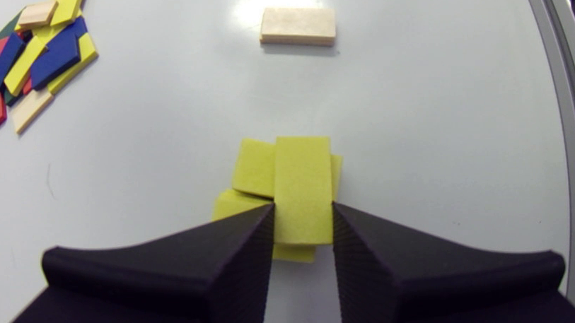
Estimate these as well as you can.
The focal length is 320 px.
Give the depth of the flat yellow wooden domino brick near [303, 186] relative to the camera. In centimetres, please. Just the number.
13.7
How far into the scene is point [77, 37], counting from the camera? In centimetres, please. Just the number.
16.7
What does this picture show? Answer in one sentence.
A dark two-fingered gripper holds a yellow brick above other yellow bricks on a pale surface, with a plain wooden block beyond it and a pile of coloured bricks in the top left corner.
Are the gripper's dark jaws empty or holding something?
Holding something
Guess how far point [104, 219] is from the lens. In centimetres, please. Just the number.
14.9
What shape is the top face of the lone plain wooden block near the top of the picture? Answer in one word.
Rectangular
